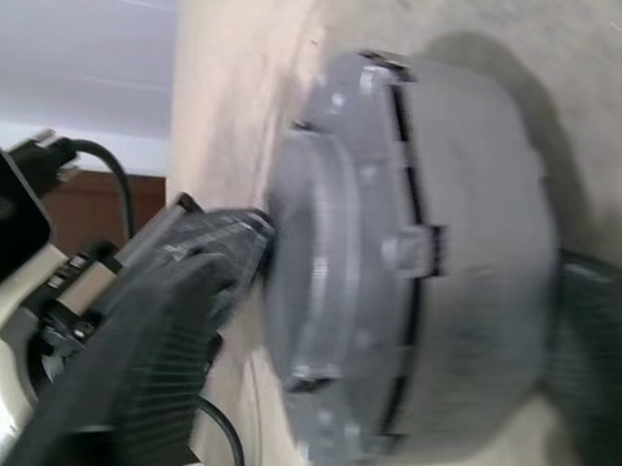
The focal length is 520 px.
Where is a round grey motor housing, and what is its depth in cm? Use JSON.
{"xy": [414, 256], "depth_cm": 7.7}
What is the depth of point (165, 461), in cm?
7.0
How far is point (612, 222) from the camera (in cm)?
8.5
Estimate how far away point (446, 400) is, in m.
0.085
